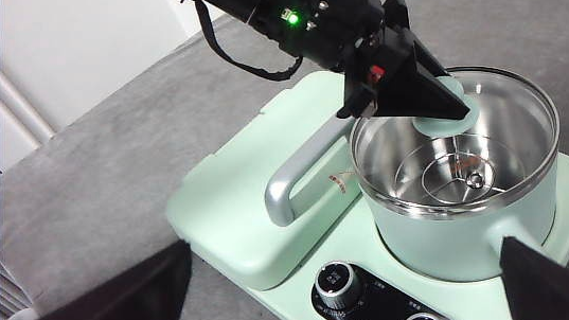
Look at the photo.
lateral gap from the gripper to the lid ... Right by 10.4cm.
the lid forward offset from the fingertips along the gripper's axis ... 24.5cm.
